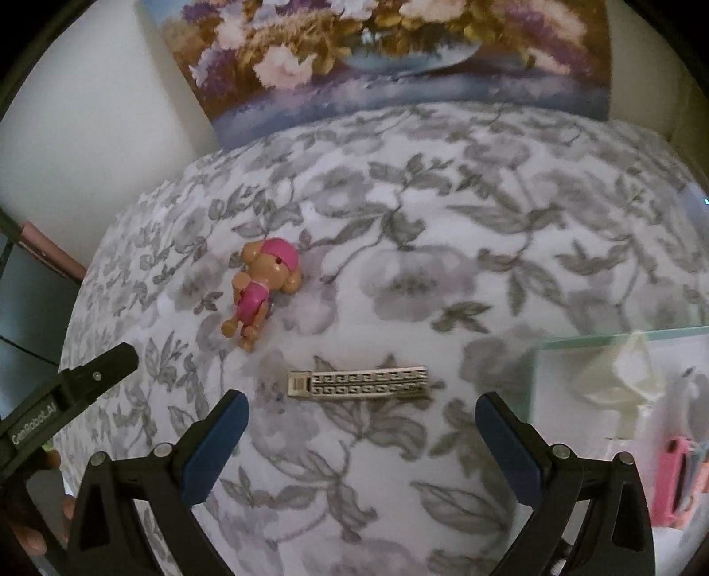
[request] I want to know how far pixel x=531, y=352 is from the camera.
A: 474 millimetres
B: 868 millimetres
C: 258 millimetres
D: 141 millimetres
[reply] D
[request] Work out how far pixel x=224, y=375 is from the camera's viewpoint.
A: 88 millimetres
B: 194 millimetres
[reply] B
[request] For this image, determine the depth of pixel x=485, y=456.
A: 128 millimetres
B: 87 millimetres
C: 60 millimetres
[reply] A
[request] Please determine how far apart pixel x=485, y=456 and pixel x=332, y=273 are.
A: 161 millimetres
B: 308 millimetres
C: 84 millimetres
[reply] A
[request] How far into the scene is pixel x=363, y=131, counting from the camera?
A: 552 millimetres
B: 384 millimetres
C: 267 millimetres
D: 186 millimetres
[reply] C
